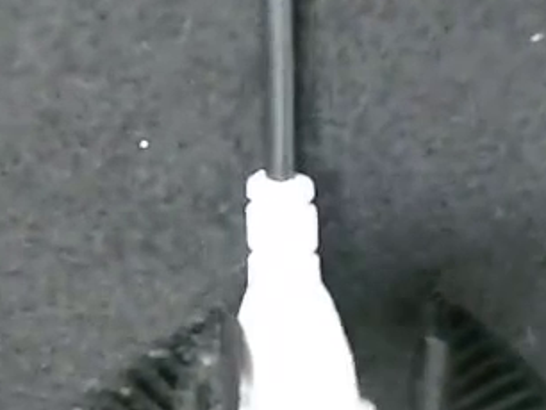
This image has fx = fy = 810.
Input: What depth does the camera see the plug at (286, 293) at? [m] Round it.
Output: About 0.11 m
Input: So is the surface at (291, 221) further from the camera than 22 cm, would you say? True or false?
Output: False
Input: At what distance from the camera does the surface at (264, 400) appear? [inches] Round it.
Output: About 5 in
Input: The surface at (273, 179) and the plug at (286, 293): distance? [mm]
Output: About 16 mm
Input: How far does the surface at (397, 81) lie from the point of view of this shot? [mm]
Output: About 105 mm
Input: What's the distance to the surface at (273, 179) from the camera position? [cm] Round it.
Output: About 11 cm
